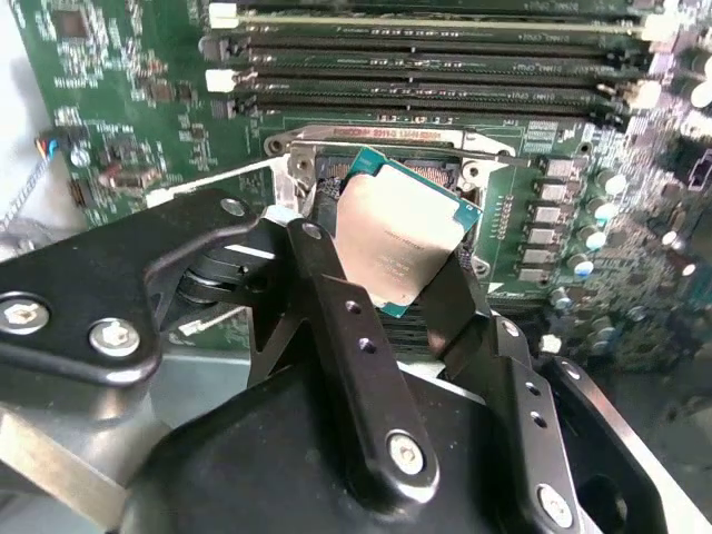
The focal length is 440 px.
Find the cpu. Give the pixel, then the depth in m.

(401, 238), 0.146 m

What's the distance to pixel (240, 263) from the camera position? Measure in m.

Looks like 0.103 m.

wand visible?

No

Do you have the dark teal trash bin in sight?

No

